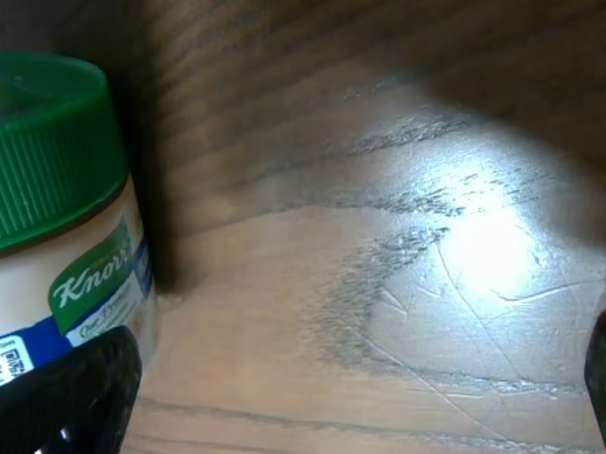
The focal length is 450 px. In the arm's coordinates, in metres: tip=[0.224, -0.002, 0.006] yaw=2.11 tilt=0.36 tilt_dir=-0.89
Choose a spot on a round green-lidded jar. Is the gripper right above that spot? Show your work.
Round green-lidded jar: at (37, 270)
Where the gripper would land: (388, 304)
Error right in the picture ≈ -0.056 m
Error up in the picture ≈ 0.024 m
Picture right, in the arm's axes = (cos(yaw), sin(yaw)) = (cos(2.11), sin(2.11)) = (-0.513, 0.858)
Picture up, in the arm's axes = (-sin(yaw), cos(yaw)) = (-0.858, -0.513)
Move = error right × picture right + error up × picture up = -0.056 × (-0.513, 0.858) + 0.024 × (-0.858, -0.513) = (0.008, -0.060) m
Goal = tip + move = (0.224, -0.002) + (0.008, -0.060) = (0.232, -0.062) m
Length of the move = √(0.008² + (-0.060)²) = 0.061 m
Lined up (within 0.02 m)? 0.061 ≥ 0.02, so no
